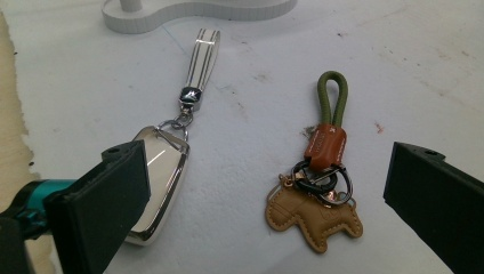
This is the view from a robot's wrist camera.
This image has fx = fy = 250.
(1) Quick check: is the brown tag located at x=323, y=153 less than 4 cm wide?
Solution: Yes.
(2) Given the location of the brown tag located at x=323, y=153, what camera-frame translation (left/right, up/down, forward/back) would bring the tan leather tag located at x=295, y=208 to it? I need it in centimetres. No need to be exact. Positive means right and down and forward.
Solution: (+2, -3, +2)
